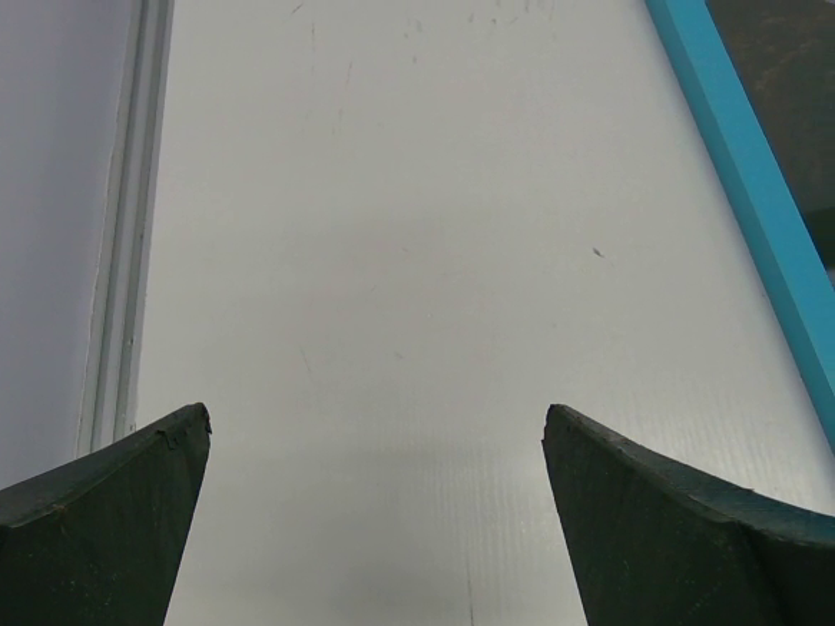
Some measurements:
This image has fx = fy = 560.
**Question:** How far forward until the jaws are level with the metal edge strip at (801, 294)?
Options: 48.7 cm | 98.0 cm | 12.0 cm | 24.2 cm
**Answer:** 12.0 cm

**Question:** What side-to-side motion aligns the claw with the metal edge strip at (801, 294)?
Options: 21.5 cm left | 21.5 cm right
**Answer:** 21.5 cm right

